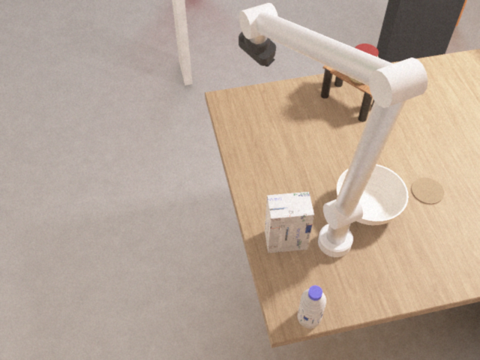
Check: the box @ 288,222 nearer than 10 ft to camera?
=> Yes
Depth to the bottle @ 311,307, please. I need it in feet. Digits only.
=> 4.0
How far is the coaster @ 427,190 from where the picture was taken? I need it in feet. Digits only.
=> 5.0
